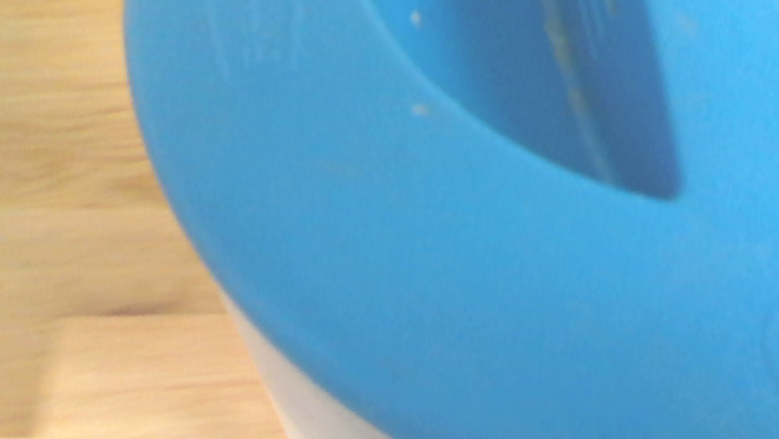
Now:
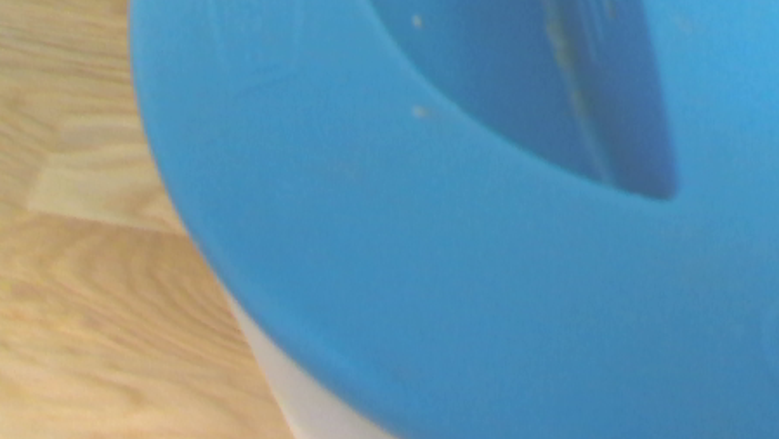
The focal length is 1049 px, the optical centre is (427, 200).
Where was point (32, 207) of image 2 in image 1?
out of view
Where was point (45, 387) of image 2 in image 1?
out of view
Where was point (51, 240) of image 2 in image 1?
out of view
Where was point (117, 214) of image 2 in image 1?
out of view
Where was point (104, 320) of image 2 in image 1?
out of view
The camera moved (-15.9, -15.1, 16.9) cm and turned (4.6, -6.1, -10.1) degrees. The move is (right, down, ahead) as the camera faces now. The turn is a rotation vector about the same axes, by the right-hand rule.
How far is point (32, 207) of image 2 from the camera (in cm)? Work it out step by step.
Same point in image 1: out of view, so can't triangulate
Depth: about 40.8 cm
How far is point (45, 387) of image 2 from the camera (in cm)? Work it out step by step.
Same point in image 1: out of view, so can't triangulate
Depth: about 36.9 cm
